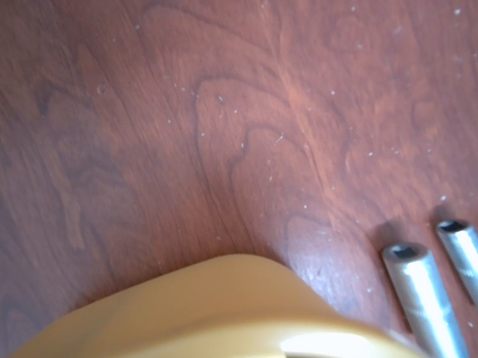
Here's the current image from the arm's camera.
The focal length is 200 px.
1. Test item: indicate whether the long grey steel socket at pixel (408, 259) is located left or right of the gripper.
A) right
B) left
A
2. Camera distance of the long grey steel socket at pixel (408, 259)?
A) 3 inches
B) 2 inches
A
